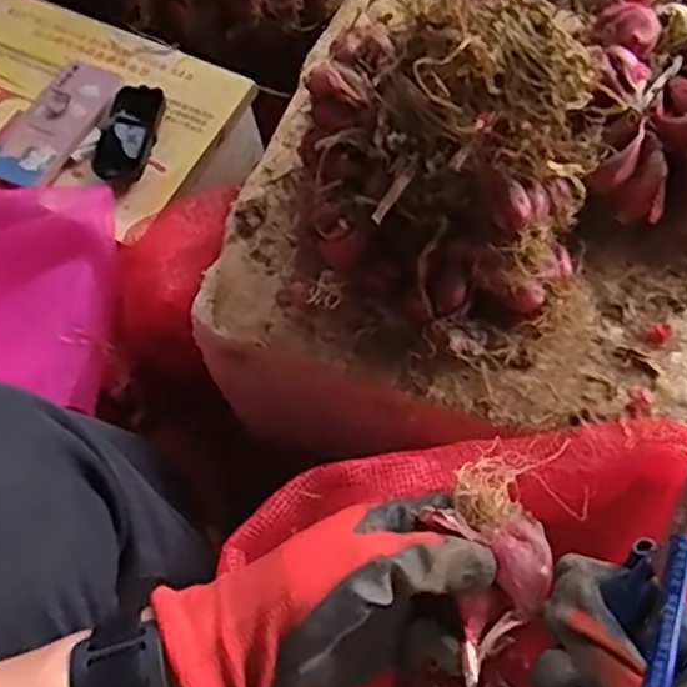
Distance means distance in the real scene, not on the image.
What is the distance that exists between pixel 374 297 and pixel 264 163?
174 mm

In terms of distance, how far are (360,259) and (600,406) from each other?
0.20 metres

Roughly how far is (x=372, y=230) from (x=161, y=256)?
0.23m

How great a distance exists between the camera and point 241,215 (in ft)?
2.10

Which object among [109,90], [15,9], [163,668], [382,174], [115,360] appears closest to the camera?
[163,668]

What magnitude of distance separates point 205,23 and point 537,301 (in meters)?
0.65

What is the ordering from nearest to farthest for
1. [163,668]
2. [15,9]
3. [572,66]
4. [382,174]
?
[163,668]
[572,66]
[382,174]
[15,9]

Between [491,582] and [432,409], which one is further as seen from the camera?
[432,409]

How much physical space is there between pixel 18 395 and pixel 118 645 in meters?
0.16

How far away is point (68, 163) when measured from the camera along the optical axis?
2.745 ft

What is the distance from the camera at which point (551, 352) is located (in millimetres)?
560

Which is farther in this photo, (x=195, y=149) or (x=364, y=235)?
(x=195, y=149)

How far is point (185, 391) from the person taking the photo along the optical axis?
86.9 cm

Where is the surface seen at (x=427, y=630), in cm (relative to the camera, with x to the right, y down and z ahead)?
(4.1, 13.8, 37.6)

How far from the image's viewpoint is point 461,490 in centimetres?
37.1

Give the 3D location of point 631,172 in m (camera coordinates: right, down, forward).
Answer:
(0.204, -0.121, 0.542)

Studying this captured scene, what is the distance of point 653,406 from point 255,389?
1.014ft

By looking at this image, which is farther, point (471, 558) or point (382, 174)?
point (382, 174)

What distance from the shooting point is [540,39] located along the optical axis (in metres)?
0.47

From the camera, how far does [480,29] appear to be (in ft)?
1.58

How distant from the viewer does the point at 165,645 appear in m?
0.32

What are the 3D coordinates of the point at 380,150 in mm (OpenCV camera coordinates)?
(25, -130, 527)

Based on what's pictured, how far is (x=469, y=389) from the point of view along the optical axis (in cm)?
55.6
